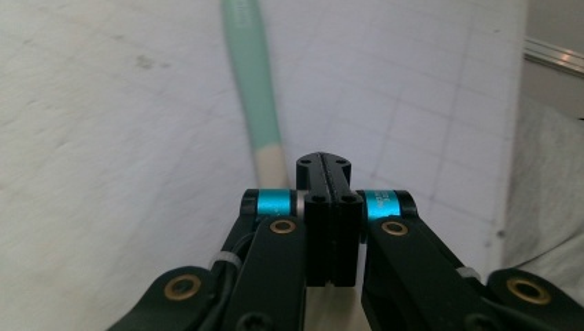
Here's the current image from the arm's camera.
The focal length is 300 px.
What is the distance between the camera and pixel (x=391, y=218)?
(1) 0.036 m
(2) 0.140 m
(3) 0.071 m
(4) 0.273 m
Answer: (3)
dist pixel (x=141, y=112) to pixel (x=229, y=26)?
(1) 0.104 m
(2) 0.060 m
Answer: (2)
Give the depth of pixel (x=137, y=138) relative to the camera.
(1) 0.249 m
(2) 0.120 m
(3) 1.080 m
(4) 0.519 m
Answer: (2)
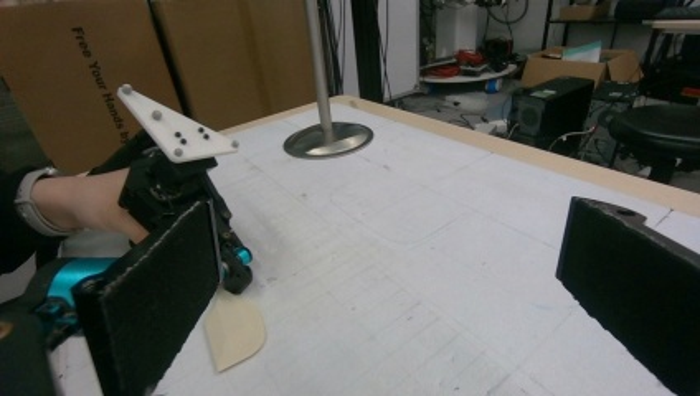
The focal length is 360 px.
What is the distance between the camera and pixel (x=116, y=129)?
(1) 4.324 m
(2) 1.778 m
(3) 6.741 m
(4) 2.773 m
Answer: (2)
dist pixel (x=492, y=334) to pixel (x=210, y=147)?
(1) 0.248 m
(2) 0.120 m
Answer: (1)
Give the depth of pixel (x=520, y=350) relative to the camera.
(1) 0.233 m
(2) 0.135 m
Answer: (1)
